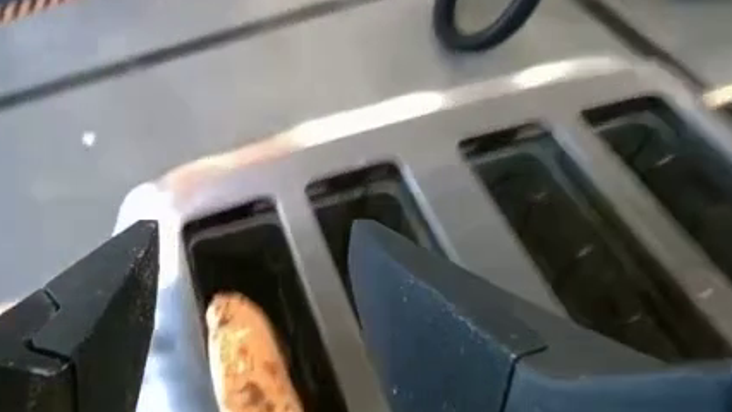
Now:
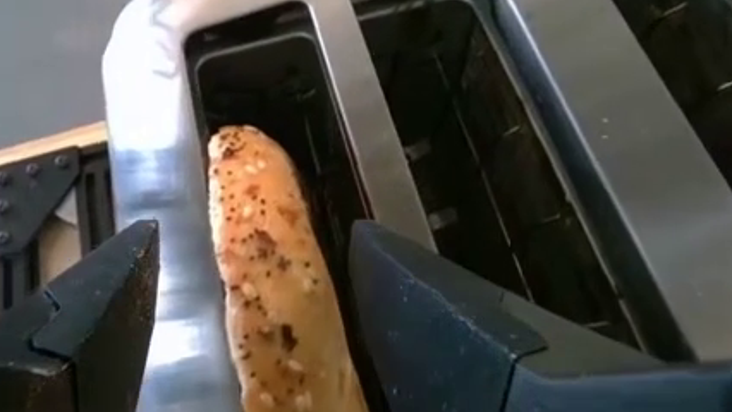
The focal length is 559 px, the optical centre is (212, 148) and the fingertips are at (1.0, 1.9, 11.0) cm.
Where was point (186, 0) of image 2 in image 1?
[183, 194]
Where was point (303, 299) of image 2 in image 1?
out of view
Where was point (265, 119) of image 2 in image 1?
[246, 288]
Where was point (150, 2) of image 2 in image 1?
[154, 194]
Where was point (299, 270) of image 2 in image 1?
[281, 411]
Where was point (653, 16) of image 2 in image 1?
[531, 198]
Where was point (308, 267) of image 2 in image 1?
[287, 408]
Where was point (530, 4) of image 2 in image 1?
[435, 199]
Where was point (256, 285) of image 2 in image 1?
out of view
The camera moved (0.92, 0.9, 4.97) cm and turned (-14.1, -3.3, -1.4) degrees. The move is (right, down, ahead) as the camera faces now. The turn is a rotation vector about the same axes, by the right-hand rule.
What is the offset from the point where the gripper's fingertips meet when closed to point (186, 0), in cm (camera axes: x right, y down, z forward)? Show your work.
Same point in image 1: (183, 194)
Lens distortion: small
With the camera's turn undone = (183, 194) rotated by (14.1, 3.3, 1.4) degrees = (216, 55)
Disparity in y = 55 - 0 = 55 px
Pixels from centre = 55 - 148 = -93 px
Depth = (focal length × move down - pixels from centre × move ahead) / disparity = (559 × 0.9 - (-93) × 4.97) / 55 = (503.1 - (-462.21)) / 55 = 965.31 / 55 = 17.6 cm
Right of the camera = (x - centre x) × depth / focal length = (186 - 212) × 17.6 / 559 = -0.8 cm
Down from the camera = (y - centre y) × depth / focal length = (0 - 148) × 17.6 / 559 = -4.7 cm
From the fingertips = (right, down, depth) - fingertips = (-0.8, -4.7, 17.6) - (1.0, 1.9, 11.0) = (-1.8, -6.6, 6.6) cm
Is that point where the fingertips would close? no
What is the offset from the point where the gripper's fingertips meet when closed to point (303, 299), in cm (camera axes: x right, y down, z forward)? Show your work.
Same point in image 1: out of view, so can't triangulate
Depth by eye ≈ 11.5 cm
Right of the camera = (x - centre x) × depth / focal length = (303 - 212) × 11.5 / 559 = 1.9 cm
Down from the camera = (y - centre y) × depth / focal length = (299 - 148) × 11.5 / 559 = 3.1 cm
From the fingertips = (right, down, depth) - fingertips = (1.9, 3.1, 11.5) - (1.0, 1.9, 11.0) = (0.9, 1.2, 0.5) cm
Is that point where the fingertips would close? maybe
